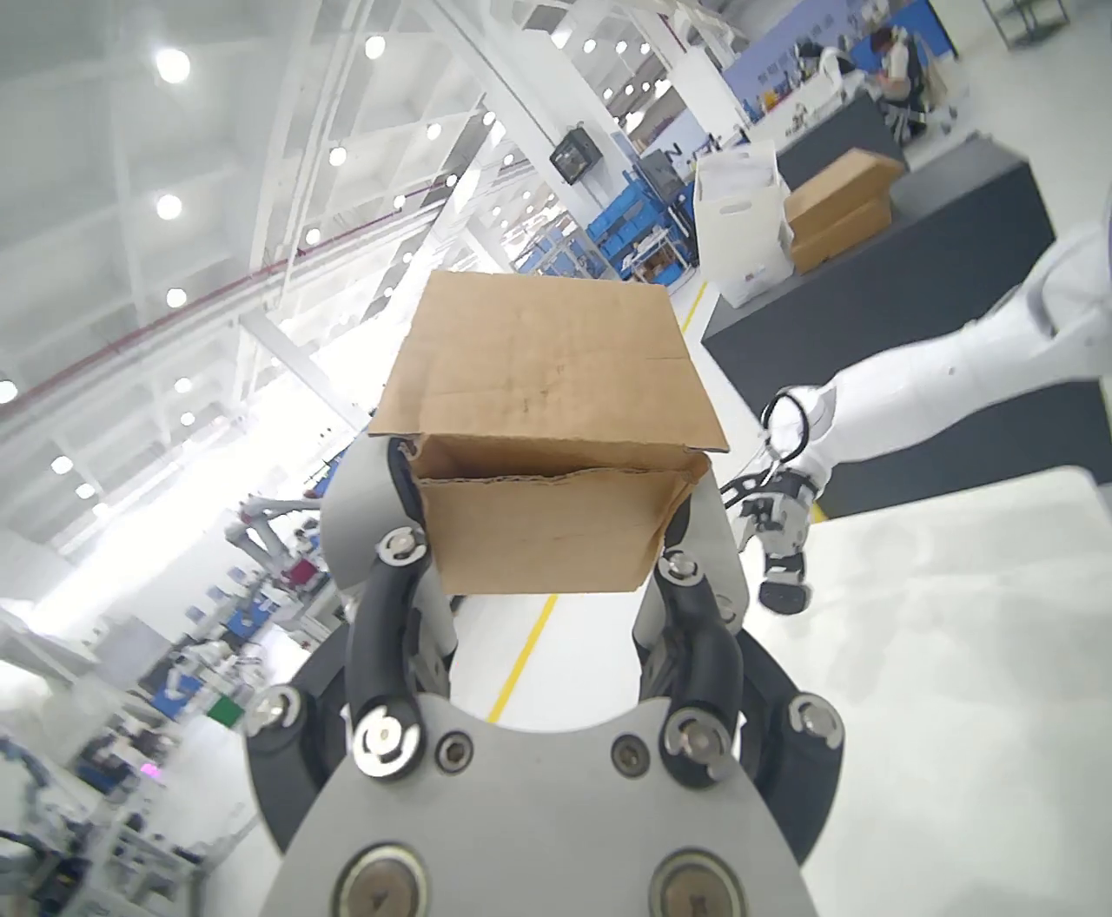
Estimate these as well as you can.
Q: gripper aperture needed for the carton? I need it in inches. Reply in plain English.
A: Edge to edge, the carton spans 3in.
